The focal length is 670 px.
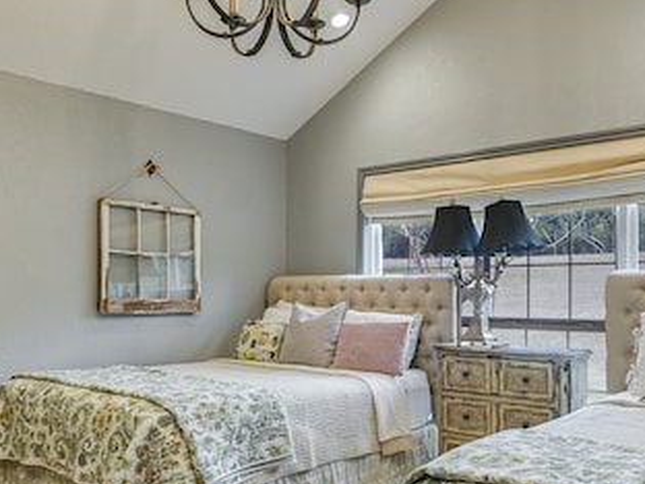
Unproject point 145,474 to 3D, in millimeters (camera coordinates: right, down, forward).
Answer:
(-667, 886, 2521)

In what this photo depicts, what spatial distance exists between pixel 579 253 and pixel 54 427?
284 centimetres

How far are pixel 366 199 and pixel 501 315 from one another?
1189mm

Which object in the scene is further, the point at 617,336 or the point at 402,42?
the point at 402,42

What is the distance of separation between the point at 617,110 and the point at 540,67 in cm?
53

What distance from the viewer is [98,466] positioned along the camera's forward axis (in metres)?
2.69

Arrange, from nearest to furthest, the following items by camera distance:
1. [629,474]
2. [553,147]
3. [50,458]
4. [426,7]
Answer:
1. [629,474]
2. [50,458]
3. [553,147]
4. [426,7]

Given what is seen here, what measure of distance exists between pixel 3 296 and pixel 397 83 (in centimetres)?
269

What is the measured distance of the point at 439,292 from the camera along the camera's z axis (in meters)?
3.92

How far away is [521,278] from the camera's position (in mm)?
3918

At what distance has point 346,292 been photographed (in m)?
4.41

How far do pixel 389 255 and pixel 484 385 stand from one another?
1.47 meters

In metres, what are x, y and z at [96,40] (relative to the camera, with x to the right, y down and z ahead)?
(-1.20, -1.07, 3.76)

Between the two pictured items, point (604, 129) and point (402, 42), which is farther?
point (402, 42)

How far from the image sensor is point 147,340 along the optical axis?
4.23m

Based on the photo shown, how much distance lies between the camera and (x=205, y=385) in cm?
302

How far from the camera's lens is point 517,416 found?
3.19m

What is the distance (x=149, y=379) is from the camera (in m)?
3.26

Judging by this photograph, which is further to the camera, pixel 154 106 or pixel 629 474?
pixel 154 106

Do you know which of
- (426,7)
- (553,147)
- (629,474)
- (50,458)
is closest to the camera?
(629,474)

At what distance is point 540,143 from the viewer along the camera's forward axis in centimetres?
372

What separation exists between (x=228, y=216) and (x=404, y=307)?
1.42 meters

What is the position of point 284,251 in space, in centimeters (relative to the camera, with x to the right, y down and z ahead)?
(-28, 8, 506)
